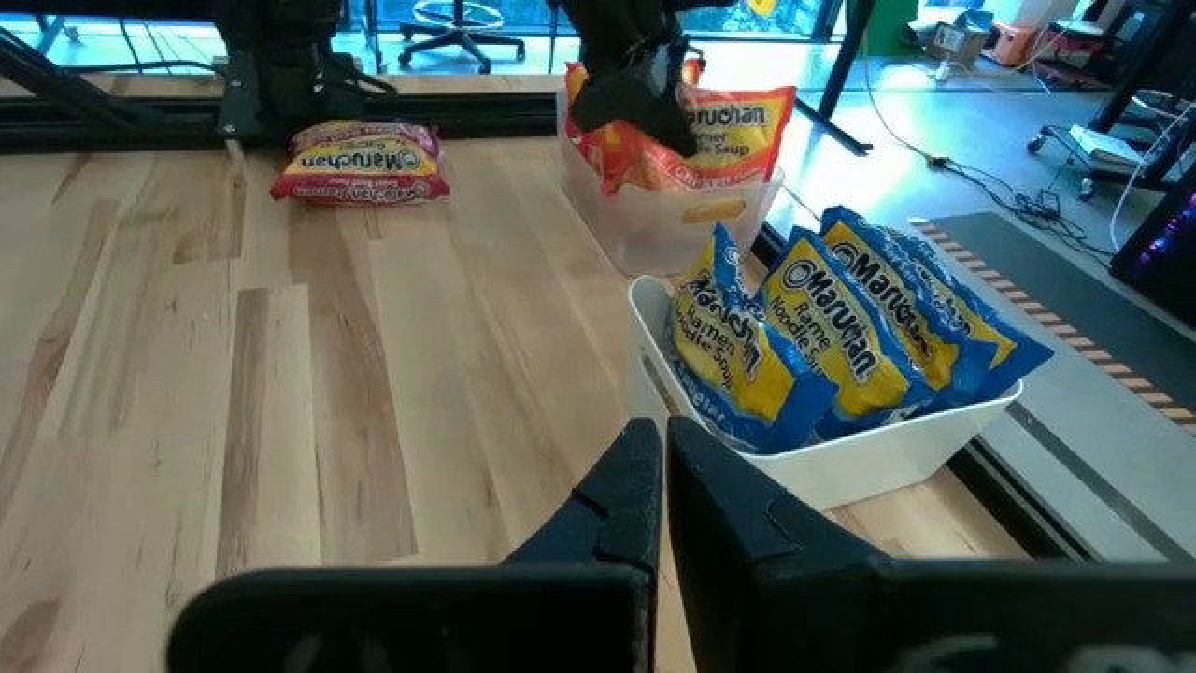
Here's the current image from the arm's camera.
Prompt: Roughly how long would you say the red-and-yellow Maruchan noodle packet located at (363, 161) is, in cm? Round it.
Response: 12 cm

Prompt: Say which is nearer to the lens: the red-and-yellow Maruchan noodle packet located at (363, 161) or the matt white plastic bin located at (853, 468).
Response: the matt white plastic bin

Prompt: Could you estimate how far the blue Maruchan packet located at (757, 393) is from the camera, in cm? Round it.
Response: 28 cm

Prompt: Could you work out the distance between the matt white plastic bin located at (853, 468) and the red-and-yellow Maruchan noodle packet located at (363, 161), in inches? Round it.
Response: 17 in

